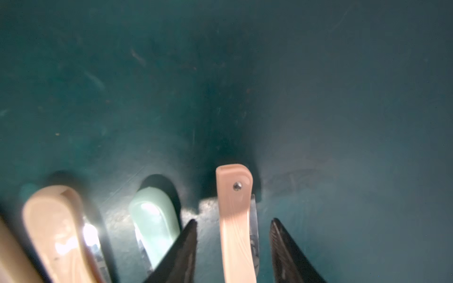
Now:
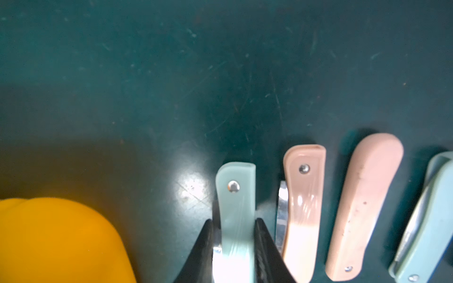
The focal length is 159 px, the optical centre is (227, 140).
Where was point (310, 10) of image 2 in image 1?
out of view
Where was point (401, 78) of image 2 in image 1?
[53, 128]
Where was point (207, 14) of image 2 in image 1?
out of view
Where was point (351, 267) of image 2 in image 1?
out of view
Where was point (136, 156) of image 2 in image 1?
out of view
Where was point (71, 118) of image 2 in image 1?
out of view
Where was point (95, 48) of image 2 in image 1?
out of view
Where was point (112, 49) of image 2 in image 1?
out of view
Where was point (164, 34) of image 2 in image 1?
out of view
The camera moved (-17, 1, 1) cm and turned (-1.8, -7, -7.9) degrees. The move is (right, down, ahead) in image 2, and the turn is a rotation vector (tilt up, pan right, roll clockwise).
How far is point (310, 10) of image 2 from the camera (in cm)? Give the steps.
In image 1: out of view, so can't triangulate
Estimated depth ≈ 7.5 cm
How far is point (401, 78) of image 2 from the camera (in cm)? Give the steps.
In image 1: (53, 128)
Lens distortion: small
With the camera's turn undone = (53, 128) rotated by (1.8, 7, 7.9) degrees = (93, 105)
Shift in x = 93 − 401 = -308 px
Pixels from centre = 93 − 227 = -134 px
Depth = (focal length × move right − pixels from centre × move ahead) ÷ shift = (159 × (-17) − (-134) × 1) ÷ (-308) = (-2703 − (-134)) ÷ (-308) = -2569 ÷ (-308) = 8.3 cm
